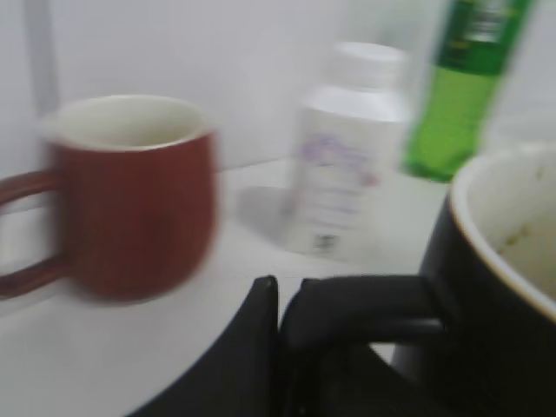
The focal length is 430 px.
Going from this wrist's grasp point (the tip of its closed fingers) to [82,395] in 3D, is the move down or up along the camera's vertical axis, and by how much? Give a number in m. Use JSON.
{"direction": "down", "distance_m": 0.045}

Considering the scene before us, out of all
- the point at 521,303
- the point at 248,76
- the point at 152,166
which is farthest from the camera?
the point at 248,76

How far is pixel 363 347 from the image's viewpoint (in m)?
0.08

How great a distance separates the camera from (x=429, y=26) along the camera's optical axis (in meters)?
0.42

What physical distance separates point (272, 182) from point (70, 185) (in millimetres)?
182

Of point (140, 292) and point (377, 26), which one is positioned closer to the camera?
point (140, 292)

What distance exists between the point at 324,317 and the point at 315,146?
0.16 metres

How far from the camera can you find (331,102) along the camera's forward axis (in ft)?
0.73

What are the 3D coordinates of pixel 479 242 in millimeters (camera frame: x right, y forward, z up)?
(34, 72, -8)

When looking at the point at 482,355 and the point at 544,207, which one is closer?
the point at 482,355

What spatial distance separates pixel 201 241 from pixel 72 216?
6.2 cm

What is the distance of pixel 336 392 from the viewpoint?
6.7 centimetres

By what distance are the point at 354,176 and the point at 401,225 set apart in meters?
0.09

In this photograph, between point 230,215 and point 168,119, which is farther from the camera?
point 230,215

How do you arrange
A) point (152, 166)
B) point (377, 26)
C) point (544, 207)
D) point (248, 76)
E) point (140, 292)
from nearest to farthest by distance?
point (544, 207) → point (152, 166) → point (140, 292) → point (248, 76) → point (377, 26)

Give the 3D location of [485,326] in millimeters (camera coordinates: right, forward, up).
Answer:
(33, 69, -21)

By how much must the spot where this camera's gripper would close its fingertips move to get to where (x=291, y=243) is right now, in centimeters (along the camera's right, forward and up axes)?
(0.5, 14.1, 0.4)

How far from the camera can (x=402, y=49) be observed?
16.25 inches

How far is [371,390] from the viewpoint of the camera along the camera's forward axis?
0.07 meters

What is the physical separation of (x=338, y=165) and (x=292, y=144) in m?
0.17

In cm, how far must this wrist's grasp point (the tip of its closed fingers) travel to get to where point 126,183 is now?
10.3

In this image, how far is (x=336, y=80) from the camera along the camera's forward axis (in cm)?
22.5

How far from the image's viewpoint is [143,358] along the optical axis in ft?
0.62

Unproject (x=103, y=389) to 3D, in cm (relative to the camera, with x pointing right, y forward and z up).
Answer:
(-7.1, 17.5, -8.0)

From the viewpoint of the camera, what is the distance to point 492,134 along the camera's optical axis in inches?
19.49

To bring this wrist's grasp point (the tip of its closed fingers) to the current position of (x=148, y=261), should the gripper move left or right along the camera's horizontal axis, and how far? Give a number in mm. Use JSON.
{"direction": "left", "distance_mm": 65}

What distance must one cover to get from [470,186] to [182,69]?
25.5 centimetres
